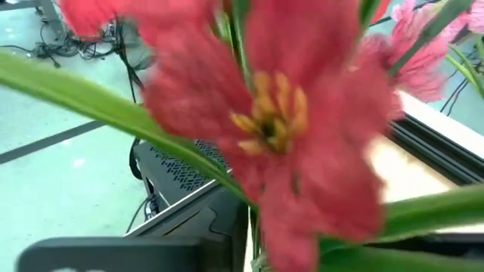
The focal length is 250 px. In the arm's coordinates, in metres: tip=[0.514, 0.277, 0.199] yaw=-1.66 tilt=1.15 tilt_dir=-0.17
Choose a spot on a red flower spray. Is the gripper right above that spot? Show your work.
Red flower spray: pixel (264, 129)
Where the gripper would land: (266, 180)
Gap right in the image ≈ -0.011 m
Gap up in the image ≈ -0.013 m (measured in the arm's xy plane; from this camera angle, the point appears above the landing spot)
Image right, in the arm's axes = (cos(yaw), sin(yaw)) = (cos(-1.66), sin(-1.66)) = (-0.089, -0.996)
Image up, in the arm's axes = (-sin(yaw), cos(yaw)) = (0.996, -0.089)
Move = gap right * image right + gap up * image up = -0.011 * (-0.089, -0.996) + (-0.013) * (0.996, -0.089) = (-0.012, 0.012) m
Target = tip + move = (0.514, 0.277) + (-0.012, 0.012) = (0.502, 0.289) m
Length of the move = sqrt((-0.012)^2 + 0.012^2) = 0.017 m
Lined up (within 0.02 m)? 0.017 < 0.02, so yes
